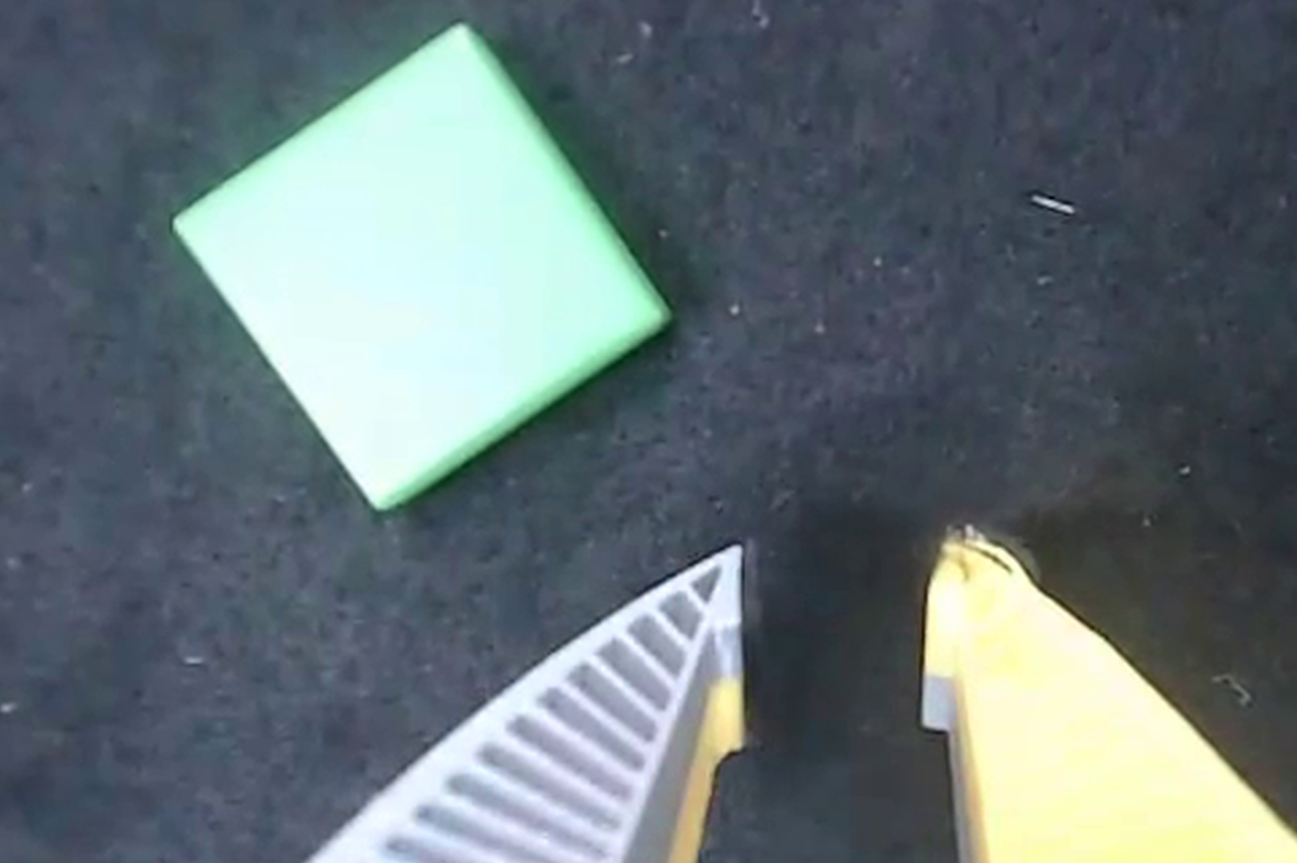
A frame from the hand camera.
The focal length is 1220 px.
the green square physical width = 3 cm
